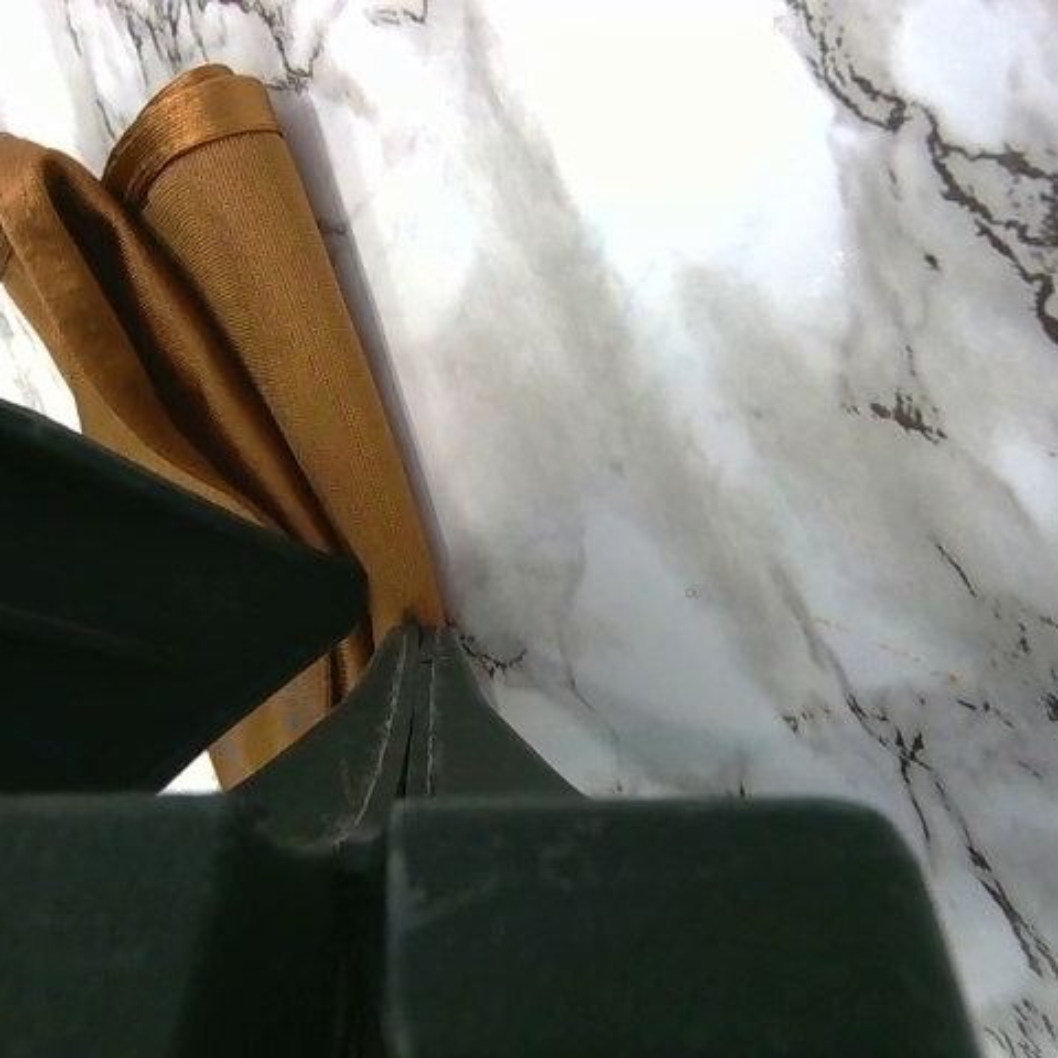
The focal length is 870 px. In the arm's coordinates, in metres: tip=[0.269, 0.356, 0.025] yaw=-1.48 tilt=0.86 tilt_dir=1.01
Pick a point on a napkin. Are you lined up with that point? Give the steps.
Napkin: at (267, 287)
Where the gripper would land, going straight down: (463, 627)
Offset right in the image ≈ -0.033 m
Offset up in the image ≈ 0.058 m
Image right, in the arm's axes = (cos(yaw), sin(yaw)) = (cos(-1.48), sin(-1.48)) = (0.091, -0.996)
Image up, in the arm's axes = (-sin(yaw), cos(yaw)) = (0.996, 0.091)
Move = offset right × image right + offset up × image up = -0.033 × (0.091, -0.996) + 0.058 × (0.996, 0.091) = (0.055, 0.038) m
Target = tip + move = (0.269, 0.356) + (0.055, 0.038) = (0.324, 0.394) m
Distance to move = √(0.055² + 0.038²) = 0.067 m
Lined up (within 0.02 m)? 0.067 ≥ 0.02, so no
